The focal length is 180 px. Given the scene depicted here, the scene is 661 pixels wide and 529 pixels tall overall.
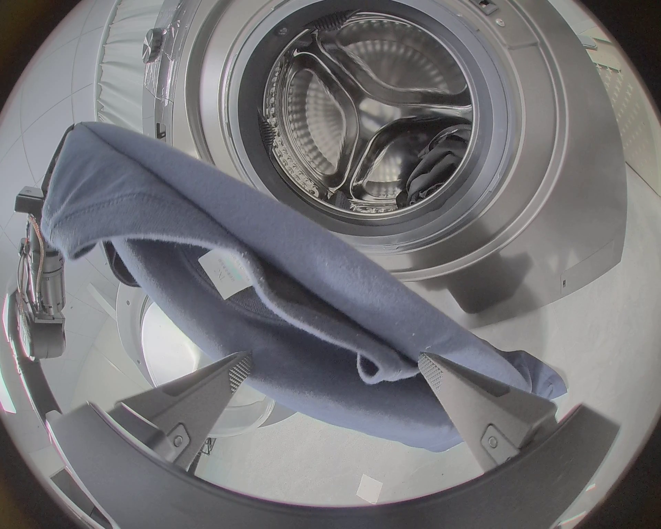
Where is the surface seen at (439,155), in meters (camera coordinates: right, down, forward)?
(0.181, -0.183, 0.244)

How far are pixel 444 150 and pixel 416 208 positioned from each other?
0.112 meters

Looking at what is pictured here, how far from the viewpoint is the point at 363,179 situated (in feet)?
1.613

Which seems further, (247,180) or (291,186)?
(291,186)

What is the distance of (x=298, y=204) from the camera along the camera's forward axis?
0.281 m

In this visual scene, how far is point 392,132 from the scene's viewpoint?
1.167ft

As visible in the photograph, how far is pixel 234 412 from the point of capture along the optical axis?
26.7cm

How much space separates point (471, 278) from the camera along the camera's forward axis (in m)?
0.235

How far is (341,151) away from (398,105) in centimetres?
18.7

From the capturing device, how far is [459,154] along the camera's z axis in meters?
0.212

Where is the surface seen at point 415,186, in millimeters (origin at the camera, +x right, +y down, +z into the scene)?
(166, -155, 318)

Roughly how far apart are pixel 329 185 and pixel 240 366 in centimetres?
54.5

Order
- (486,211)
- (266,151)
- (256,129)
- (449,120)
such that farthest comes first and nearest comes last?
(449,120) → (266,151) → (256,129) → (486,211)

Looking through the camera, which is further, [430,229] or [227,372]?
[430,229]

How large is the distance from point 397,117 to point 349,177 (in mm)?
214

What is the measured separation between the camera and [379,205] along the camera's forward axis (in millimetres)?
517

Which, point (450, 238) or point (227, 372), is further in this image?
point (450, 238)

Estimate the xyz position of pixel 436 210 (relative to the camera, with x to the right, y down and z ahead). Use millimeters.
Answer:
(150, -77, 227)

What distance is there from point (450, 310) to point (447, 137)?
1.063 feet

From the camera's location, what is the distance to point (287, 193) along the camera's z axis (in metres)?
0.274

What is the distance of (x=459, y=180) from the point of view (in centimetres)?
19.7

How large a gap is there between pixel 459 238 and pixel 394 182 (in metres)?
0.353

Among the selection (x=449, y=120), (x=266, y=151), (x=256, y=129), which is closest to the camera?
(x=256, y=129)
